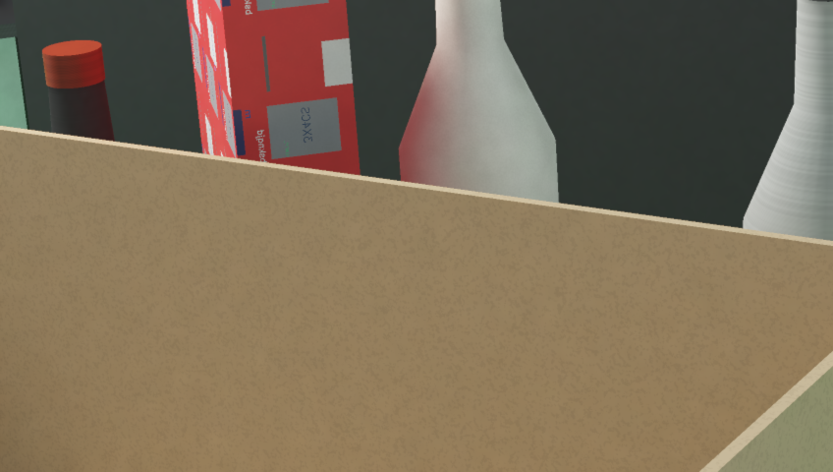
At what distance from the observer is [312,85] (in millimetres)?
971

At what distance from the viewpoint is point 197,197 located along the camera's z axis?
0.965 metres

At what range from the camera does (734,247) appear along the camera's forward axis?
823 mm

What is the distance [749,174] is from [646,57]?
0.095 metres

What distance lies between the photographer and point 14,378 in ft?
3.513

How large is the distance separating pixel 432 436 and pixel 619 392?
0.098 meters

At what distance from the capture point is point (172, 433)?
3.353ft

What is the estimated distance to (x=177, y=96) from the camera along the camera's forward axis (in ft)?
5.211

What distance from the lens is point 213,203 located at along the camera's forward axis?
961mm

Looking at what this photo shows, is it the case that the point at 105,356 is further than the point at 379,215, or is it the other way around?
the point at 105,356

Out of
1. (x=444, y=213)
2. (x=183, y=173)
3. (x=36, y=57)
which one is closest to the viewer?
(x=444, y=213)

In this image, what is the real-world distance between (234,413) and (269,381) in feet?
0.098

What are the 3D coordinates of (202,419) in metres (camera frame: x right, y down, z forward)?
(-0.098, 0.084, 1.008)

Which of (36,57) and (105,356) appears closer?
(105,356)

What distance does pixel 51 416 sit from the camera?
3.493 feet

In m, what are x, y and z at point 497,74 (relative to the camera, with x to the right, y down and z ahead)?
(0.038, -0.076, 1.030)

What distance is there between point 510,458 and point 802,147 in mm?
176

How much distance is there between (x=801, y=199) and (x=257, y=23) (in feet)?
0.809

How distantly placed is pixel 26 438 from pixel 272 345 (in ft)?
0.582

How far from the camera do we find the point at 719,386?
84.7 centimetres

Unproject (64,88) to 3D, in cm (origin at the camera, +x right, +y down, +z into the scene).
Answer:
(-17.7, -7.4, 110.3)

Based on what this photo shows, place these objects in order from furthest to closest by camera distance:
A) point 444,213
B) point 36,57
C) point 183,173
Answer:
point 36,57 > point 183,173 > point 444,213
